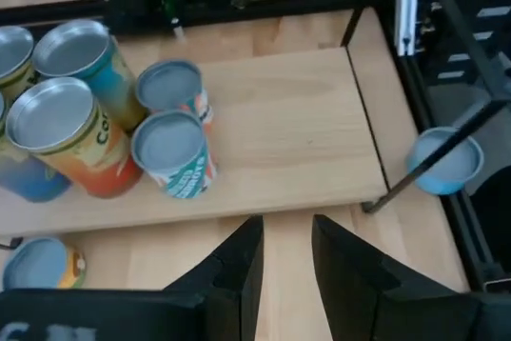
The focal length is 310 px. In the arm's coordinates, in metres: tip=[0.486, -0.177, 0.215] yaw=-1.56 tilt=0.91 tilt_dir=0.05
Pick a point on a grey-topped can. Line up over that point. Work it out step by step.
Grey-topped can: at (171, 150)
Where the gripper would land: (281, 313)
Offset right in the image ~ -0.090 m
Offset up in the image ~ 0.116 m
Image right, in the arm's axes = (cos(yaw), sin(yaw)) = (cos(-1.56), sin(-1.56)) = (0.011, -1.000)
Image up, in the arm's axes = (-sin(yaw), cos(yaw)) = (1.000, 0.011)
Move = offset right * image right + offset up * image up = -0.090 * (0.011, -1.000) + 0.116 * (1.000, 0.011) = (0.115, 0.091) m
New position = tip + move = (0.486, -0.177) + (0.115, 0.091) = (0.601, -0.086) m
Distance to move = sqrt(0.115**2 + 0.091**2) = 0.147 m
Lined up before moving (within 0.02 m)? 0.147 >= 0.02, so no
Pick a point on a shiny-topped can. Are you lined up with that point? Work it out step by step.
Shiny-topped can: at (61, 127)
Where the gripper would land: (281, 313)
Offset right in the image ~ -0.162 m
Offset up in the image ~ 0.111 m
Image right, in the arm's axes = (cos(yaw), sin(yaw)) = (cos(-1.56), sin(-1.56)) = (0.011, -1.000)
Image up, in the arm's axes = (-sin(yaw), cos(yaw)) = (1.000, 0.011)
Move = offset right * image right + offset up * image up = -0.162 * (0.011, -1.000) + 0.111 * (1.000, 0.011) = (0.109, 0.163) m
New position = tip + move = (0.486, -0.177) + (0.109, 0.163) = (0.595, -0.014) m
Distance to move = sqrt(0.109**2 + 0.163**2) = 0.196 m
Lined up (within 0.02 m)? 0.196 >= 0.02, so no
